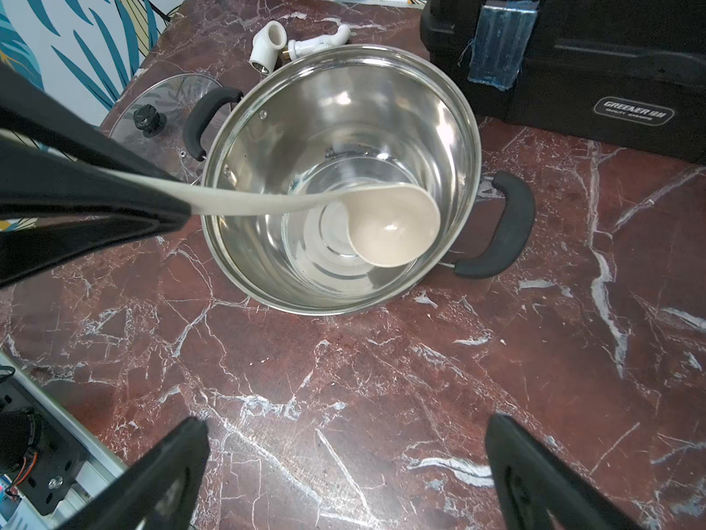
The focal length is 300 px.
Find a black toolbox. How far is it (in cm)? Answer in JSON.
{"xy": [651, 76], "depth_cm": 24.6}
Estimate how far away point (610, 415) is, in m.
0.266
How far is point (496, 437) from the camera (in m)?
0.088
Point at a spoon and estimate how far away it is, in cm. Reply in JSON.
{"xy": [392, 212], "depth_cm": 27.2}
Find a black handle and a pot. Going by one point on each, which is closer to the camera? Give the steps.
Black handle: at (501, 252), depth ≈ 20.9 cm
Pot: at (357, 116), depth ≈ 34.6 cm
Compare the depths: 20.9 < 34.6
Closer: black handle
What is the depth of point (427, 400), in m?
0.302
